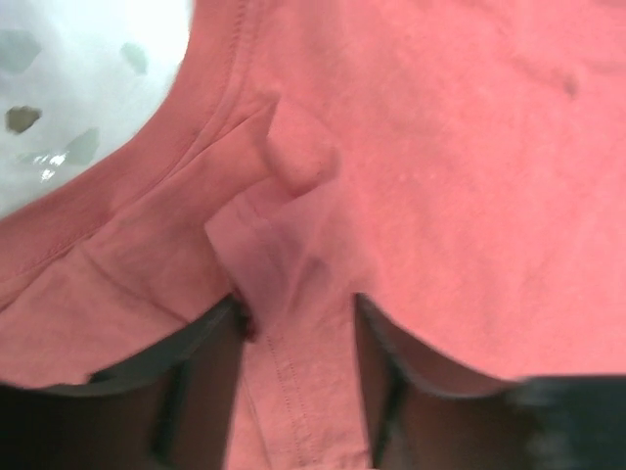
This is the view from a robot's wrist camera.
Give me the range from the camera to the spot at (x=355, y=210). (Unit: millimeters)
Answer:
178 millimeters
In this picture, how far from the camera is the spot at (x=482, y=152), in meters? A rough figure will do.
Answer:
0.19 meters
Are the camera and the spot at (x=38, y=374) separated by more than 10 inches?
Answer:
No
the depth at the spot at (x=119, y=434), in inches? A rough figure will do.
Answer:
2 inches
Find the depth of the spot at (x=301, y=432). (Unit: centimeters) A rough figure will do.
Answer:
19 centimeters
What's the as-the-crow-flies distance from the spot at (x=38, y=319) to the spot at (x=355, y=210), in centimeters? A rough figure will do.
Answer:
14 centimeters
